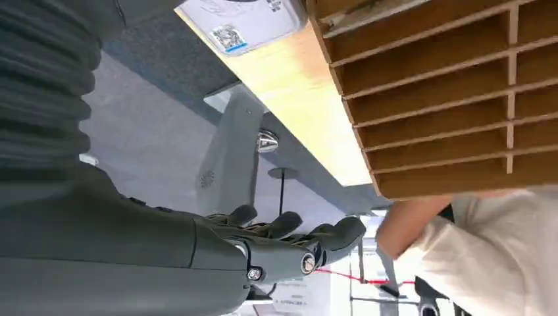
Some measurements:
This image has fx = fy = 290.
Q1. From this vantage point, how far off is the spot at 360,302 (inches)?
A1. approx. 232.3 inches

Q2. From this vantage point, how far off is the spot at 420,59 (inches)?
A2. approx. 7.1 inches

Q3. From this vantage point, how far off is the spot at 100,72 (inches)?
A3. approx. 58.5 inches

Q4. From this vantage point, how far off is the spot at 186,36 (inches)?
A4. approx. 48.6 inches

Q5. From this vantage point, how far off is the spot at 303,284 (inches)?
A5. approx. 213.6 inches

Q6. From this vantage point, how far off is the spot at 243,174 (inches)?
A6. approx. 57.5 inches

